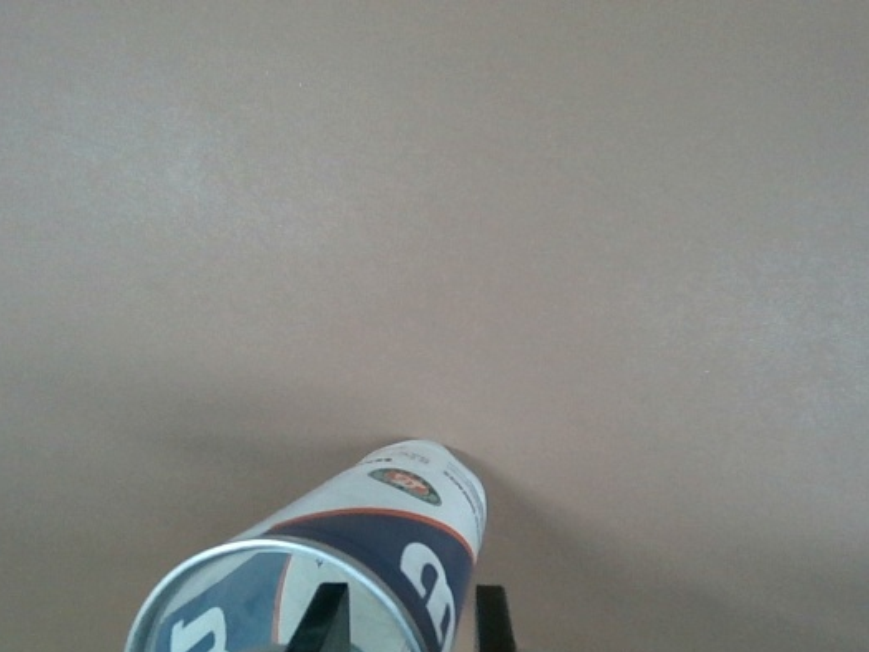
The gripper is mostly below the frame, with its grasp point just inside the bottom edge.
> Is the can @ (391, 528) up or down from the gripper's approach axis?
up
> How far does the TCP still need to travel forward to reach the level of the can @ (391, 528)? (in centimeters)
1.0
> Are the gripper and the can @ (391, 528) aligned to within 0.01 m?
No.
